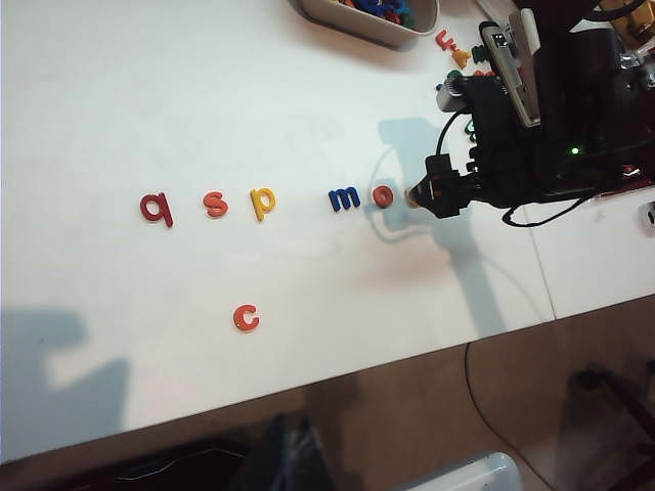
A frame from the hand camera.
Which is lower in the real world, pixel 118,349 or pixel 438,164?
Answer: pixel 118,349
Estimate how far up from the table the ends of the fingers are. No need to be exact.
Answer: 33 cm
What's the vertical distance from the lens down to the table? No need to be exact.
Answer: 43 cm
